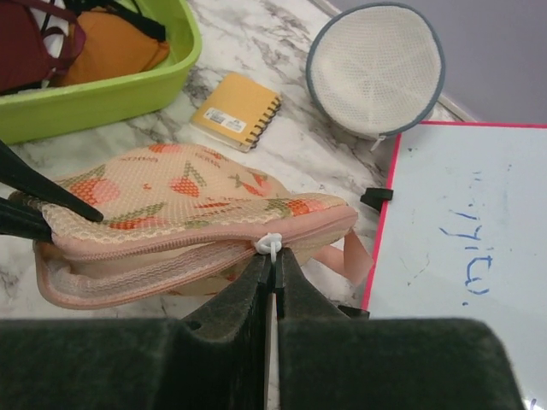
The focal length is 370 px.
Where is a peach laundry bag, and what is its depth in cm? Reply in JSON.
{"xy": [199, 213], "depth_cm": 13.4}
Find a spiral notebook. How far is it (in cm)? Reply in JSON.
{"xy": [237, 111], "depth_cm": 46.2}
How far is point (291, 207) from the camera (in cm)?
13.9
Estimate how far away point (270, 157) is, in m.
0.45
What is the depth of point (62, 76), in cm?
37.7
